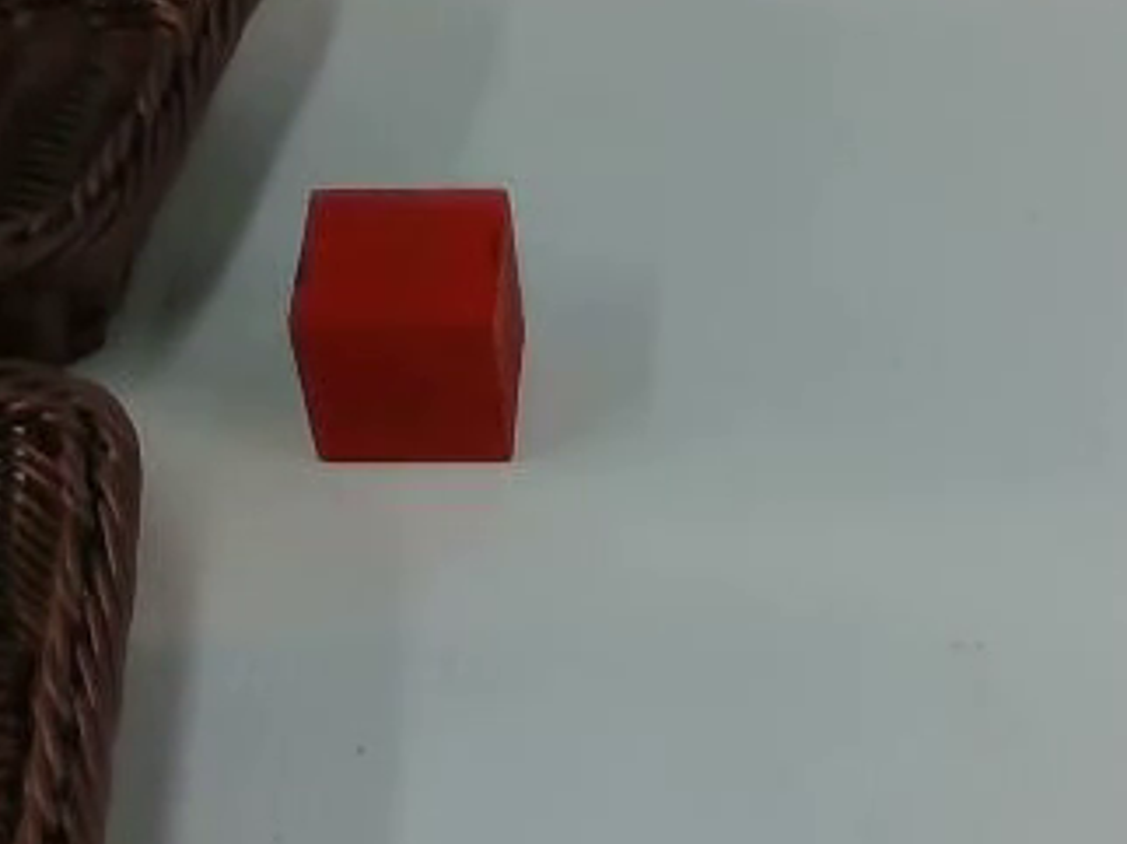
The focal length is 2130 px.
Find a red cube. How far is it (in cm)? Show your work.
Pixel: (404, 302)
Edges: (407, 190), (407, 460)
Size in pixels = 460 − 190 = 270 px
True size ≈ 6.6 cm
Depth = focal length × true size / size in pixels = 2130 × 6.6 / 270 = 52.1 cm
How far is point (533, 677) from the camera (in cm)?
48.6
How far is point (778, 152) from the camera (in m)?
0.60
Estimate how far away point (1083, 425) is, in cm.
52.6
